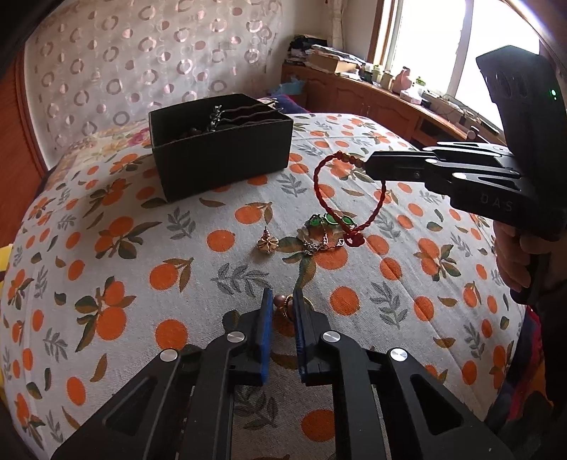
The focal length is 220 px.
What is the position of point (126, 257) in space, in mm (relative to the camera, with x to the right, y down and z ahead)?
(-121, 13, 137)

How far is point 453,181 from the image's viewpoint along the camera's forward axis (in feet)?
0.28

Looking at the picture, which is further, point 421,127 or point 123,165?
point 421,127

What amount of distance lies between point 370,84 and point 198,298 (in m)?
1.82

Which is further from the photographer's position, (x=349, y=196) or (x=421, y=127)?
(x=421, y=127)

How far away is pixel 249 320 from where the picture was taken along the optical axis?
92 mm

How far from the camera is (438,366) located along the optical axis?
0.10 meters

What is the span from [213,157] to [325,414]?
0.20 m

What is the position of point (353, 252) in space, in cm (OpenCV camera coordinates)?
(5.4, 0.9, 16.2)

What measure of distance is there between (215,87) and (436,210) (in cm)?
211.2

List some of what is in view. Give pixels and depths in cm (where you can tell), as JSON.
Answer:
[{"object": "pendant", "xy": [283, 305], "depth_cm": 12.5}, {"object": "red bracelet", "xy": [349, 197]}, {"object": "bed", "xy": [407, 247], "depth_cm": 17.2}, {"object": "box", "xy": [222, 141], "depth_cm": 16.0}]

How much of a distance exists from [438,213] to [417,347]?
0.17 meters

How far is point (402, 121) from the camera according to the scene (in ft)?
3.45

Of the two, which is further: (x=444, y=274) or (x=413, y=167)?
(x=444, y=274)

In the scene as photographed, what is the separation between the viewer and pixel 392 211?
0.20 meters

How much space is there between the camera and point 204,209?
176 millimetres

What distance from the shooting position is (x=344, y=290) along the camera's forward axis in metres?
0.14

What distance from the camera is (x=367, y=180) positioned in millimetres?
231
